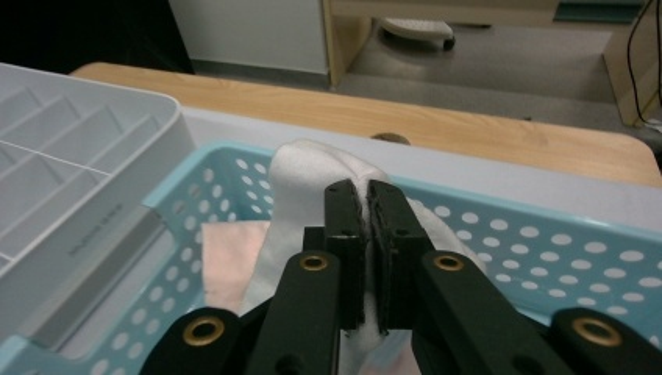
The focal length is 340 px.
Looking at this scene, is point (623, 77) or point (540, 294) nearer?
point (540, 294)

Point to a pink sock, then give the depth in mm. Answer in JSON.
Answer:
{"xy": [231, 250], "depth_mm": 221}

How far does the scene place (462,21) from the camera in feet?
3.944

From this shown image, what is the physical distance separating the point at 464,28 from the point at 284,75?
103.8cm

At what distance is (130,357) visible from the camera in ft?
0.650

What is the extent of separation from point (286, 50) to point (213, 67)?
0.427 meters

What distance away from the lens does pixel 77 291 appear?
164mm

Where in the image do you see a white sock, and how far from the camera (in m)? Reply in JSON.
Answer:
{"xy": [305, 167], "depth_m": 0.114}

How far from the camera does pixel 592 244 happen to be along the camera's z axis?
16.8 centimetres

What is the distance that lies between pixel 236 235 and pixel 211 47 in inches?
62.80

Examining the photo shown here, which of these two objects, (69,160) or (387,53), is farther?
(387,53)

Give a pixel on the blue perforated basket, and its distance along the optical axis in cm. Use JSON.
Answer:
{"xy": [531, 235], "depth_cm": 17.8}

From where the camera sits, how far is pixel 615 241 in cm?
16.1

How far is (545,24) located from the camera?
1115mm

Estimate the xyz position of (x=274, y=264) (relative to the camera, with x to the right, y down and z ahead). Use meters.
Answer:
(-0.020, 0.028, 0.122)

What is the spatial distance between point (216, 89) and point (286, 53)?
43.47 inches

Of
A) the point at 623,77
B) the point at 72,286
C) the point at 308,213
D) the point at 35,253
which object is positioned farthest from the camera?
the point at 623,77

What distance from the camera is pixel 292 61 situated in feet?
4.948

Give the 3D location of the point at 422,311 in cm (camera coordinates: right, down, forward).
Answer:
(2.0, 2.7, 7.4)

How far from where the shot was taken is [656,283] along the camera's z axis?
16.8 centimetres
